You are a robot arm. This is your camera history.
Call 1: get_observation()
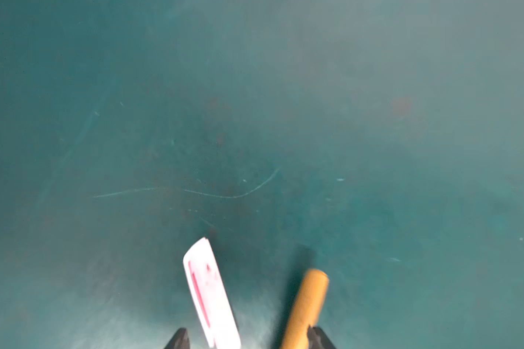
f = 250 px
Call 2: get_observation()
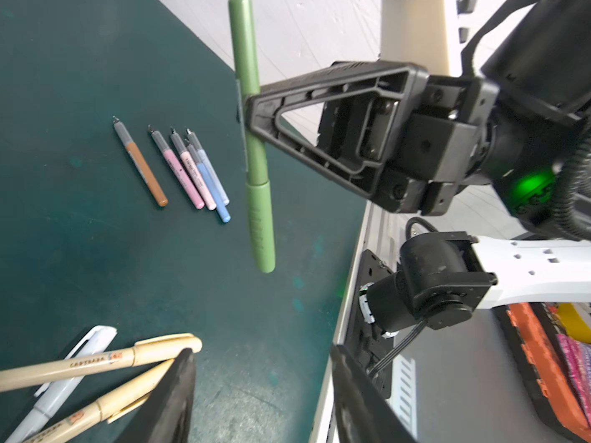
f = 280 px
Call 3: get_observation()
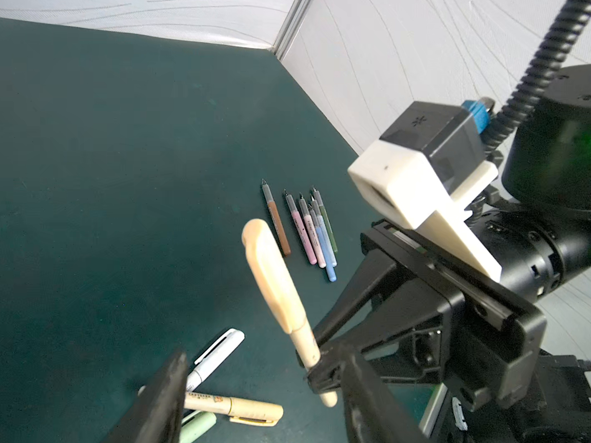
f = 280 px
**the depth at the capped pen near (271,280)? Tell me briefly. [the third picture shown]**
Maybe 4.3in.

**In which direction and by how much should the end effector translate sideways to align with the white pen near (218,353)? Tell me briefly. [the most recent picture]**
Maybe 1.6in to the left.

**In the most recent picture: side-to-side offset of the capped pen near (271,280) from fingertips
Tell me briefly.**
Around 0.2in to the right.

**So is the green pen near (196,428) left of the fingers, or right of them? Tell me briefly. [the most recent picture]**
Confirmed: left.

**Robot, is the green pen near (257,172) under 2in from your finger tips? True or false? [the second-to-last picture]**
false

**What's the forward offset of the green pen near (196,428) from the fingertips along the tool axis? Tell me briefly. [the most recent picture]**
About 2.8in.

